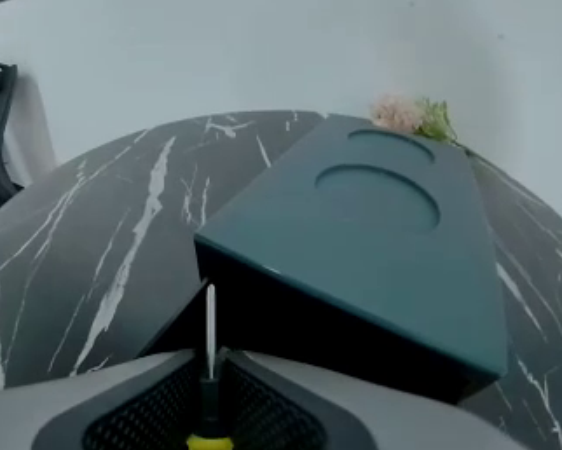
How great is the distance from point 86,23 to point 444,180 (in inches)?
35.96

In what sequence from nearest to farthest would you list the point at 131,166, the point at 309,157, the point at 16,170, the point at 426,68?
the point at 309,157, the point at 131,166, the point at 426,68, the point at 16,170

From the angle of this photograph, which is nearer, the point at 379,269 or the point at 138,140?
the point at 379,269

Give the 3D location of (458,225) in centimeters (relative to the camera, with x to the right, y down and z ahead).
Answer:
(10.5, 0.1, 14.8)

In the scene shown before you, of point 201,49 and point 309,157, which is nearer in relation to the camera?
point 309,157

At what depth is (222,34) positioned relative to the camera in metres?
0.488

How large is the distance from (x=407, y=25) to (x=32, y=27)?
1143 mm

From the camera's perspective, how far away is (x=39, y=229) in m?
0.200

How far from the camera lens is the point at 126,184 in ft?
0.906

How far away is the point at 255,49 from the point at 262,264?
54.5 centimetres

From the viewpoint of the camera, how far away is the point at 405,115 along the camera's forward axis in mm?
392

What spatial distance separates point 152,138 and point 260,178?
315mm

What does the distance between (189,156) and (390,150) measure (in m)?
0.249

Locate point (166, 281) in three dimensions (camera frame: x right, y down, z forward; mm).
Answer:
(-83, 43, 180)

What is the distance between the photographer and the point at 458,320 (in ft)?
0.329

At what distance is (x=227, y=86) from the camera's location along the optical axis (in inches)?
22.05

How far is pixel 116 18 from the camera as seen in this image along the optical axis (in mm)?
494

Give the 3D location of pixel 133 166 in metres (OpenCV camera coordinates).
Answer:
(-0.194, -0.080, 0.310)

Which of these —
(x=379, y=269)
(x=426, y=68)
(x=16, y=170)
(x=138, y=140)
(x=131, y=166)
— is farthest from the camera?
(x=16, y=170)

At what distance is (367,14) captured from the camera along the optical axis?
0.411 metres

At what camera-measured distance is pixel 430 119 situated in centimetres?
40.4

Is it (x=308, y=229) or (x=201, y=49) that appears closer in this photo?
(x=308, y=229)

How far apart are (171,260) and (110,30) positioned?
73.9cm
